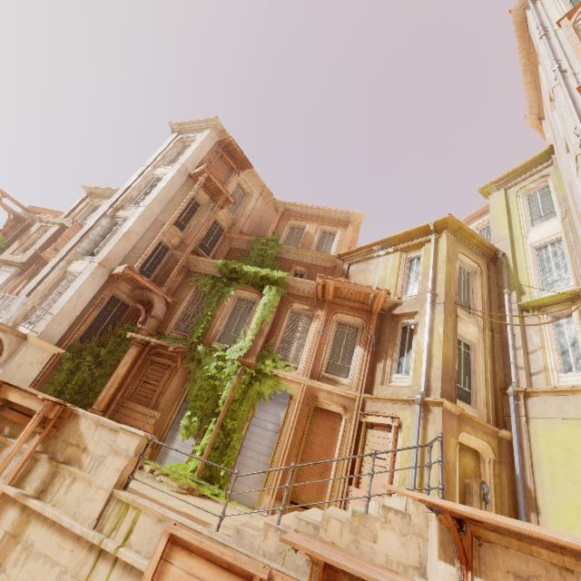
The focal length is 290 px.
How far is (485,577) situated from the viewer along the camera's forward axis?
3.34m

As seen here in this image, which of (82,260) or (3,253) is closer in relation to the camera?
(82,260)

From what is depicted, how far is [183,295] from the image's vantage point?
14781mm

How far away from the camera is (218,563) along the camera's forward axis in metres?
4.77

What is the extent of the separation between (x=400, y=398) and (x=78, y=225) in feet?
74.6

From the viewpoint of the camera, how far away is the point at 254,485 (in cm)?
1027

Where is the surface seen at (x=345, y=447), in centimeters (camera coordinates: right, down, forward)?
(199, 567, 1052)

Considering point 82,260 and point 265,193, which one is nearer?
point 82,260

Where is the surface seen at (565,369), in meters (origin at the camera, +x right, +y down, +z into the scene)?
(9.73, 2.81, 10.29)

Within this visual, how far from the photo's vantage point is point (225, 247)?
1928cm

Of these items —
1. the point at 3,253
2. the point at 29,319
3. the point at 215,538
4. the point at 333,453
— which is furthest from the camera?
the point at 3,253

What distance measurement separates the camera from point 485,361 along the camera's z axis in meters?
11.3

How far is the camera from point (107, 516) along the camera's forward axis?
18.1ft

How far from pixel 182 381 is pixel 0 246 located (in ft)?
70.3

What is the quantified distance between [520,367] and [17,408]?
15.7 meters

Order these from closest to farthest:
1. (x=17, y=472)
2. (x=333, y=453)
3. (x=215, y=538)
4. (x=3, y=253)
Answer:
1. (x=215, y=538)
2. (x=17, y=472)
3. (x=333, y=453)
4. (x=3, y=253)

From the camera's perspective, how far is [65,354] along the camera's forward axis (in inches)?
462

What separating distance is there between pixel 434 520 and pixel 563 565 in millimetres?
1657

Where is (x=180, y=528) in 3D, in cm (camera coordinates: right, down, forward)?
(-191, 413, 504)

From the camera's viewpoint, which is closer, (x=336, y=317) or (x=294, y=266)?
(x=336, y=317)

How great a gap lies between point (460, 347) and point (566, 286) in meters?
4.74

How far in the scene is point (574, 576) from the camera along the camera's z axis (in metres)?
2.81

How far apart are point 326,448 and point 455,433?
449 centimetres
